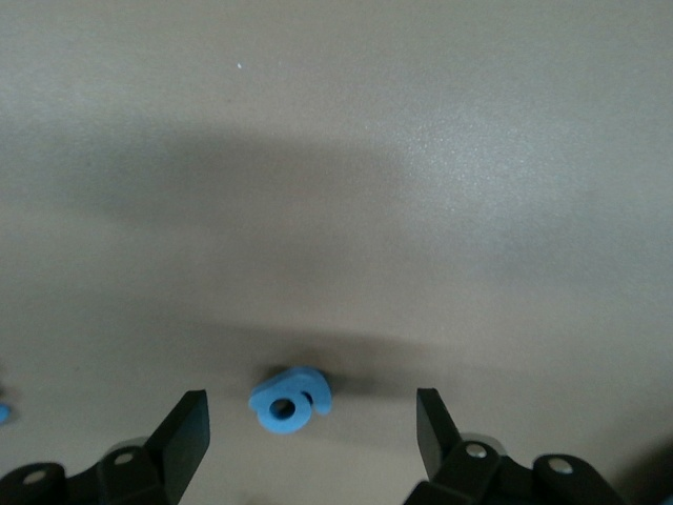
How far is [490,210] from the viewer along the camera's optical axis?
166 millimetres

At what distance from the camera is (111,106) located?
0.16 meters

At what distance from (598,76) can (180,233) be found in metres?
0.18

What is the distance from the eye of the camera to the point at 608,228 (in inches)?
6.59

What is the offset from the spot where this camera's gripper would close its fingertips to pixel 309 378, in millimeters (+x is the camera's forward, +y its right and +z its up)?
(10, -2, 7)

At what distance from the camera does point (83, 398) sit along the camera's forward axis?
0.601 ft

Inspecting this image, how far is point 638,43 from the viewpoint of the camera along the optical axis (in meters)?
0.15

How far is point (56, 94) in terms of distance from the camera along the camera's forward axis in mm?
158

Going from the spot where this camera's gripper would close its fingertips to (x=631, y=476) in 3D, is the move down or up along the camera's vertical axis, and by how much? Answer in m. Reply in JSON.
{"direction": "down", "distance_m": 0.044}

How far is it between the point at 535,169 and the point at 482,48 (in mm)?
51

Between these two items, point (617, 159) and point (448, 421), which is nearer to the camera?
point (448, 421)

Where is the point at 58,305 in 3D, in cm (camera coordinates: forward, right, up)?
(17.5, -12.2, -2.2)

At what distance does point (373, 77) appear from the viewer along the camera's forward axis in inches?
6.16

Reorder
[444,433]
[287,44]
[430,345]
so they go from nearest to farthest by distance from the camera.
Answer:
[444,433]
[287,44]
[430,345]

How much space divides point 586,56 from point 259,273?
0.506ft

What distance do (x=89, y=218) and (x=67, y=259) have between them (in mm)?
21

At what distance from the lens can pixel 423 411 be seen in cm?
13.5

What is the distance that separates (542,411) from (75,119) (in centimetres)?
23.5

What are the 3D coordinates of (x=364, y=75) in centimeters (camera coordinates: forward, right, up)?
(15.6, 1.0, 6.9)

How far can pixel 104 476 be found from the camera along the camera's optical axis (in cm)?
10.0

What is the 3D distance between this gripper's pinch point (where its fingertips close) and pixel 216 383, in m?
0.05

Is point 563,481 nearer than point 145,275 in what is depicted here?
Yes

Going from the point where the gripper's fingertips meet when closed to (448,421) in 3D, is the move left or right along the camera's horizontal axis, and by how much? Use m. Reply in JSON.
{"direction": "right", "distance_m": 0.044}

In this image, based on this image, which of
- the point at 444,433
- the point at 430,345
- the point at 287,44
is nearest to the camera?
the point at 444,433

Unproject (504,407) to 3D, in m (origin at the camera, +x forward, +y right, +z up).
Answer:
(0.183, 0.075, -0.069)

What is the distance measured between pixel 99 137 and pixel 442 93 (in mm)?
137

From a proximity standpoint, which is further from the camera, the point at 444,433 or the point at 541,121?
the point at 541,121
